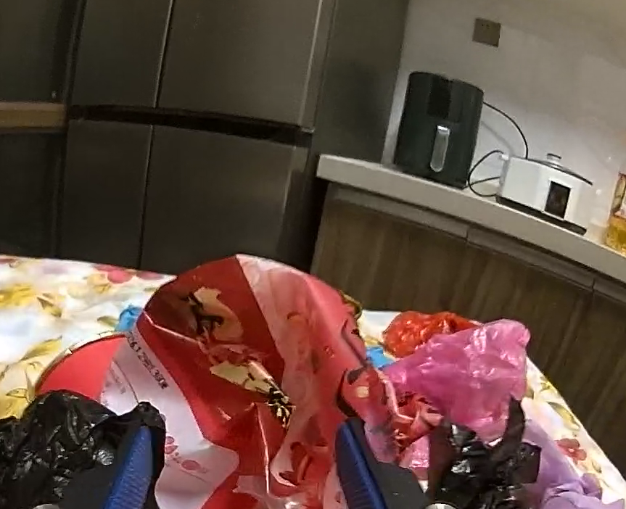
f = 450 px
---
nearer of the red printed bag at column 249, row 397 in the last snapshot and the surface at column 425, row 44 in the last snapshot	the red printed bag at column 249, row 397 in the last snapshot
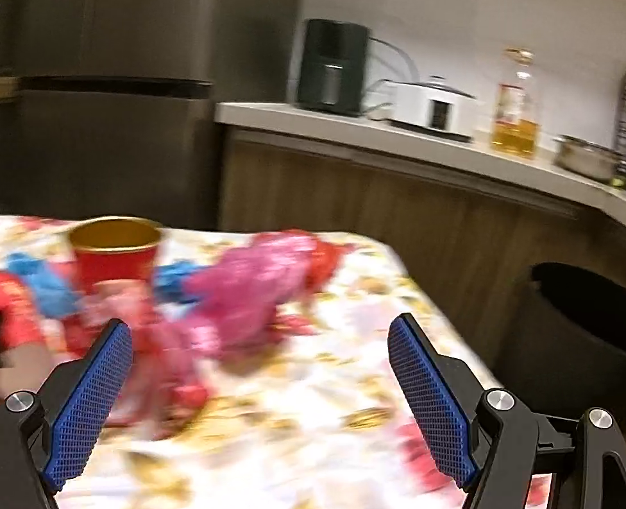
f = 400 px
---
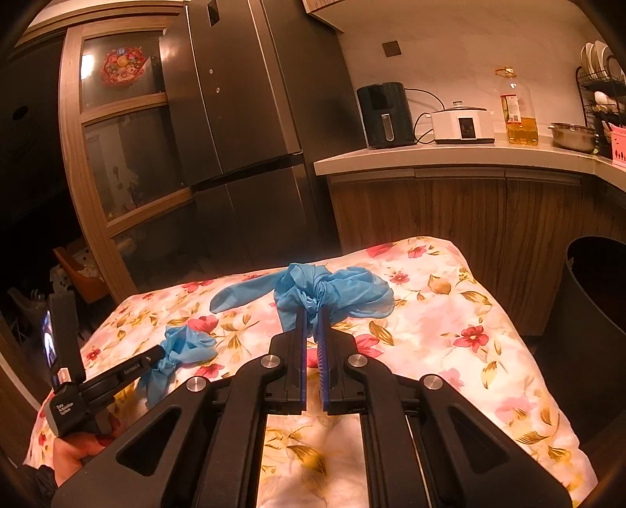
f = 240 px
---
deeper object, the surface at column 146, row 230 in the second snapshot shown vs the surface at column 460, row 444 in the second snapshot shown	the surface at column 146, row 230 in the second snapshot shown
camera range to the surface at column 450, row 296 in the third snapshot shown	11.1 in
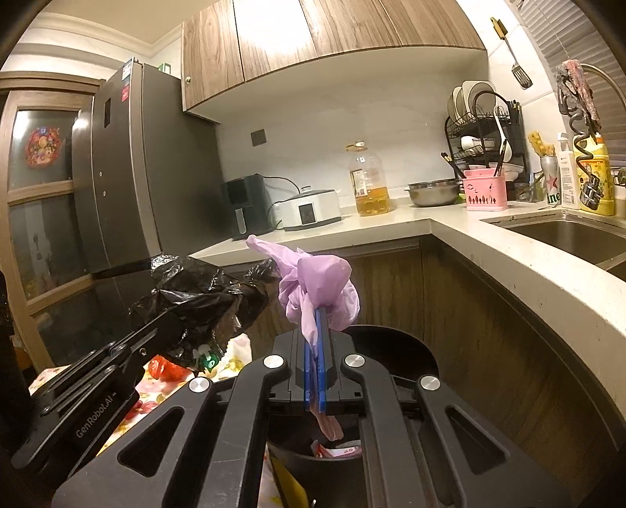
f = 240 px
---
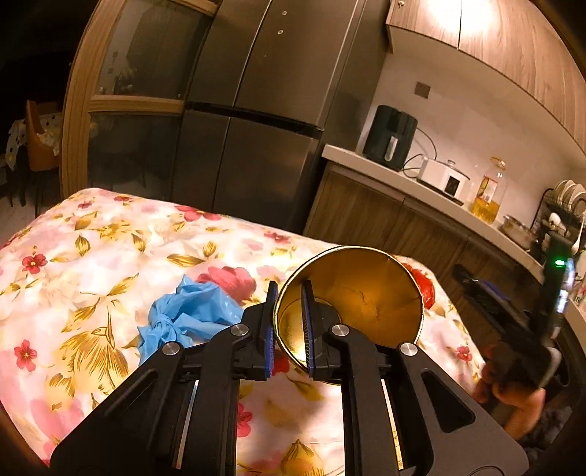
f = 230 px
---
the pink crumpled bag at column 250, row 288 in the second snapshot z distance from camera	10.3 in
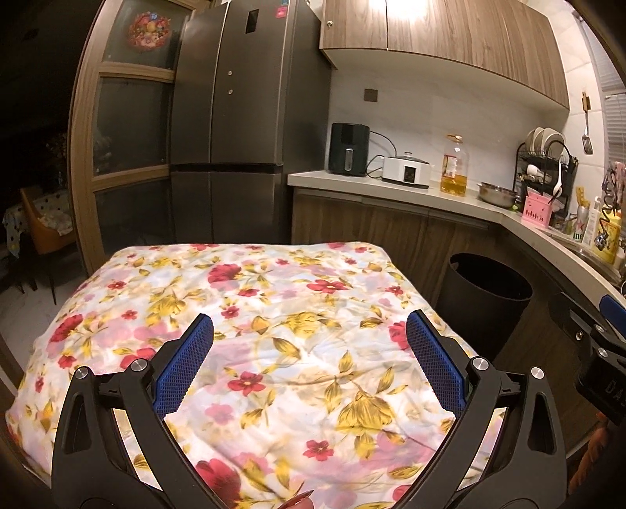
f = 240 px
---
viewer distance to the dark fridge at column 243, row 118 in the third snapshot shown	28.7 in
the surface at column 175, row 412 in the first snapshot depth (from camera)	5.8 in
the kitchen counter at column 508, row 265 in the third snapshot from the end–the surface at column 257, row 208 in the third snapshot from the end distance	42.7 in
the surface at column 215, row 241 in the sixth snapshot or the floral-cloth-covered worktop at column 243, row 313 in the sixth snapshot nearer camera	the floral-cloth-covered worktop at column 243, row 313 in the sixth snapshot
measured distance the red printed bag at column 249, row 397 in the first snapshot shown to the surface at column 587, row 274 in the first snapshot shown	34.1 in
